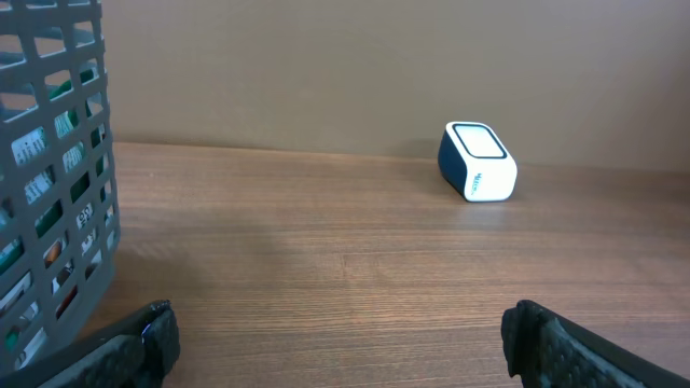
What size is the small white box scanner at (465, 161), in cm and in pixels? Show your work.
Physical span ≈ 11.6 cm
Edges: (438, 161), (514, 161)
Apparent span = 514 - 438 = 76 px
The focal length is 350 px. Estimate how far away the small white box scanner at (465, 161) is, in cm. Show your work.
Distance from the camera = focal length * physical span / apparent span = 350 * 11.6 / 76 = 53.4 cm
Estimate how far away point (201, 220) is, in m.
0.42
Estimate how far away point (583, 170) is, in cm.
70.2
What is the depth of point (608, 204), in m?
0.58
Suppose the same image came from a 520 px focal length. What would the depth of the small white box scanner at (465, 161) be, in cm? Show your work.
Distance from the camera = focal length * physical span / apparent span = 520 * 11.6 / 76 = 79.4 cm
